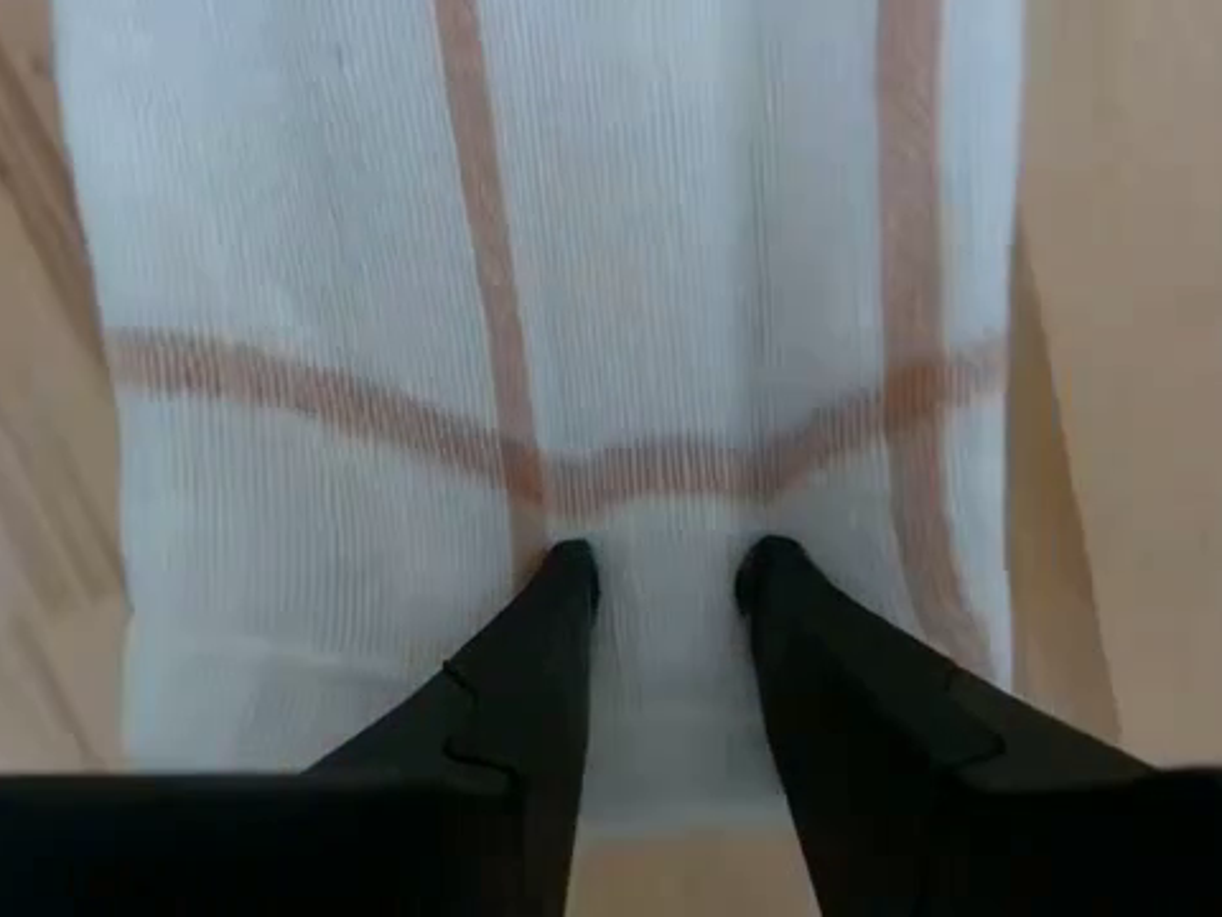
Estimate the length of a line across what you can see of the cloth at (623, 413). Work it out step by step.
Actual size ≈ 11.4 cm
Edge pixels: (120, 413), (1001, 413)
Size in pixels = 1001 − 120 = 881 px
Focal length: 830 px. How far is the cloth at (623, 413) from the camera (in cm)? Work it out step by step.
Distance = focal length × actual size ÷ size in pixels = 830 × 11.4 ÷ 881 = 10.7 cm
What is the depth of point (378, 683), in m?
0.114
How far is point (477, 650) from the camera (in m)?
0.077
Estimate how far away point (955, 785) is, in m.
0.057
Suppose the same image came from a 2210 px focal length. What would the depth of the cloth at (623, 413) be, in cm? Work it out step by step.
Distance = focal length × actual size ÷ size in pixels = 2210 × 11.4 ÷ 881 = 28.6 cm
